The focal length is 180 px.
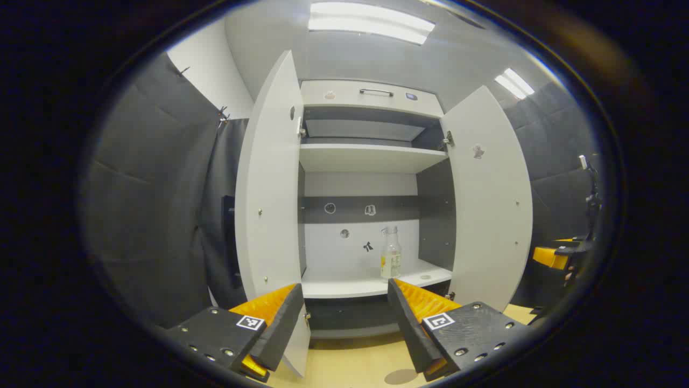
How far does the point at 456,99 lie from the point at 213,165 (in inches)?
17.68

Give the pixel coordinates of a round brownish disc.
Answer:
(401, 376)

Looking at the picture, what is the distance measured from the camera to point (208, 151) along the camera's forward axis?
0.748ft

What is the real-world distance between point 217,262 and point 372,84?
391 mm

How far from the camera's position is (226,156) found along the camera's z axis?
0.300 m

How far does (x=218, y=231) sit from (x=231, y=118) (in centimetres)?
25.8

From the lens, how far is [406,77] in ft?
0.552

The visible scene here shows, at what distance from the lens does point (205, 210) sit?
231 mm

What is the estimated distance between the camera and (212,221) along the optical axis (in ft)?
0.835

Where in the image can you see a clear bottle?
(391, 253)

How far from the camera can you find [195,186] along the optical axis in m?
0.202

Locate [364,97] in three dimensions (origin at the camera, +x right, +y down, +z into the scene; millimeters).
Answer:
(15, -77, 99)

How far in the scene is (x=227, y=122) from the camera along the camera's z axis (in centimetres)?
25.9

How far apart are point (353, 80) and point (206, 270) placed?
36.4 centimetres

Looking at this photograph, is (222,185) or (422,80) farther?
(222,185)

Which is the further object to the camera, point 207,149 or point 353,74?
point 207,149

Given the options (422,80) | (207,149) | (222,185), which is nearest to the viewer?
(422,80)

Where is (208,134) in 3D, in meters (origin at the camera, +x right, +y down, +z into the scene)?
(-0.242, -0.126, 0.218)

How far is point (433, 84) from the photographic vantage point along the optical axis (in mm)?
172
